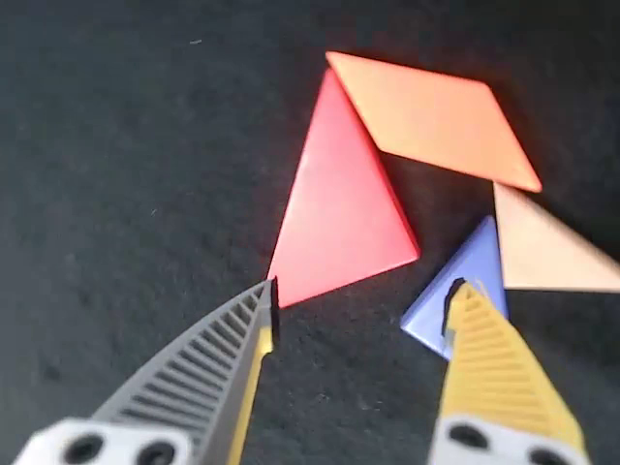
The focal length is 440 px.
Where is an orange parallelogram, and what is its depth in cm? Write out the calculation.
Position in the image: (431, 116)
Endpoints: (423, 161), (446, 74)
Size in the image = sqrt((446 - 423)^2 + (161 - 74)^2) = 90 px
True size: about 2.6 cm
Distance = focal length * true size / size in the image = 440 * 2.6 / 90 = 12.7 cm
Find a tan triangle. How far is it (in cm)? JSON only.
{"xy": [547, 252], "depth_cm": 13.2}
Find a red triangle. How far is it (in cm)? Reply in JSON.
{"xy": [339, 207], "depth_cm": 15.5}
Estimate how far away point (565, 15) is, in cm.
11.8
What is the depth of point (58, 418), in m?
0.255
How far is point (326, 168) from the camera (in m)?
0.153
